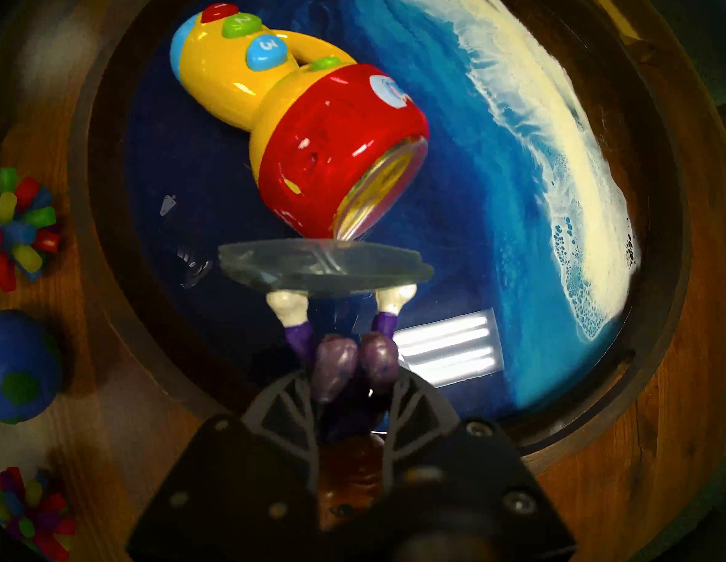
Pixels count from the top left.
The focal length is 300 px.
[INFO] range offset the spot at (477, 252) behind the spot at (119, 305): 6.4 centimetres
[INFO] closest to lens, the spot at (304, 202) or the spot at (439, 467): the spot at (439, 467)
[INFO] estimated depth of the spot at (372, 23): 19.1 centimetres
